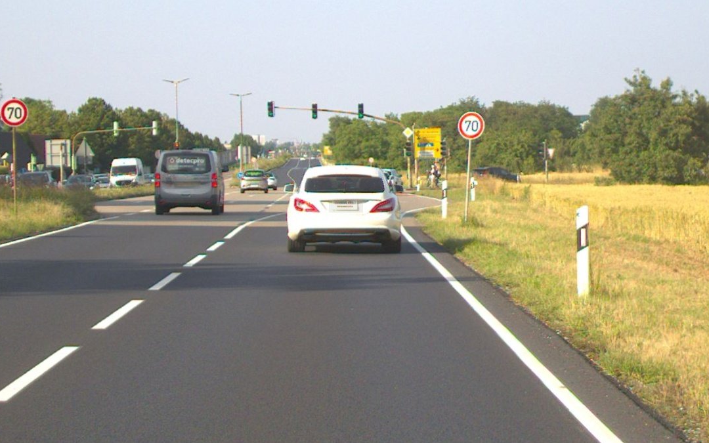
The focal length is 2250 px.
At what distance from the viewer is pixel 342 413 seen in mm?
13454

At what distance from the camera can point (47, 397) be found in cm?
1437

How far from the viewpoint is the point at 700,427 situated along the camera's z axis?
1323cm

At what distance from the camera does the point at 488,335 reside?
19557mm

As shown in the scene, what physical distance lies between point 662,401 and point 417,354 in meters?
3.49

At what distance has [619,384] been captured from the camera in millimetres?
15347

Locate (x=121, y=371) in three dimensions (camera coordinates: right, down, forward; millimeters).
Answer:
(-1651, 1055, 15990)

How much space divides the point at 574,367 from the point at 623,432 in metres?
4.18

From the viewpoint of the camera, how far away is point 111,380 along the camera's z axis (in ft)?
50.8

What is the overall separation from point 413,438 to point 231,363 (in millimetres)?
4174

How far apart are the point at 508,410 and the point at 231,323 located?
285 inches

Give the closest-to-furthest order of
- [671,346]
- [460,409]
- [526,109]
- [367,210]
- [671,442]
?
[671,442], [460,409], [671,346], [367,210], [526,109]

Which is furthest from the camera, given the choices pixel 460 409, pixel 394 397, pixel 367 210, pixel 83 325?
pixel 367 210

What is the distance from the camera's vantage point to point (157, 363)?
17.0 meters

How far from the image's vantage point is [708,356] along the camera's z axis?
18.1m

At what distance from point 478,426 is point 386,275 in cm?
1622

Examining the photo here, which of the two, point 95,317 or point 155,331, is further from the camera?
point 95,317

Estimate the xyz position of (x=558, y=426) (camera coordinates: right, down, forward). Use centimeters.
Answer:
(117, 117, 1291)

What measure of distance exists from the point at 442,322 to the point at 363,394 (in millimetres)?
6314

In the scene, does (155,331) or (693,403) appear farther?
(155,331)

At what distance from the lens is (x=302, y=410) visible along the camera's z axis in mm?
13721

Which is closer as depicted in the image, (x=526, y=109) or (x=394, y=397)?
(x=394, y=397)

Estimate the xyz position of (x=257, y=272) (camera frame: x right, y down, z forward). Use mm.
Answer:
(-1285, 678, 29867)
